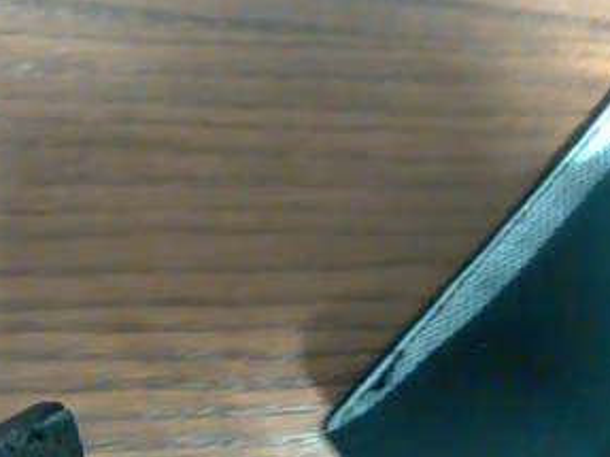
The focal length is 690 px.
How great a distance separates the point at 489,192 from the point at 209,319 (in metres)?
0.069

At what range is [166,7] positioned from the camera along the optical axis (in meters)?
0.156

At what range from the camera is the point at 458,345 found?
5.97 inches

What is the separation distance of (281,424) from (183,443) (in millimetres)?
20

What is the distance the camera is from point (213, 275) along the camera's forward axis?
0.149 m

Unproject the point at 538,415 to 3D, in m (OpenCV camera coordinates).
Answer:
(0.052, 0.042, 0.151)

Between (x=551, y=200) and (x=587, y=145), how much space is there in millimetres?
18

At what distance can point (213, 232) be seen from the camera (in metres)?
0.150

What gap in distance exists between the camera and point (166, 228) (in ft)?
0.490

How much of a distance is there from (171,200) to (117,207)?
11 millimetres

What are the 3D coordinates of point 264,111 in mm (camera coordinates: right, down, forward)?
(-9, -26, 155)

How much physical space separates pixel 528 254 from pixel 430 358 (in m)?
0.033

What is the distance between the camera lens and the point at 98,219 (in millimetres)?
148

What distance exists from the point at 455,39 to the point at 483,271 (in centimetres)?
5.6

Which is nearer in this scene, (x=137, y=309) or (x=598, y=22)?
(x=137, y=309)

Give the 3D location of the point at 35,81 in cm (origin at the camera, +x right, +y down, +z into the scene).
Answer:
(-5.6, -3.1, 15.0)

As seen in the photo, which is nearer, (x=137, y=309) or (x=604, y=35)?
(x=137, y=309)

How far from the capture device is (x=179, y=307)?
0.484 ft

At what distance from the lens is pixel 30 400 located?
0.142m

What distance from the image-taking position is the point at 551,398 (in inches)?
5.98
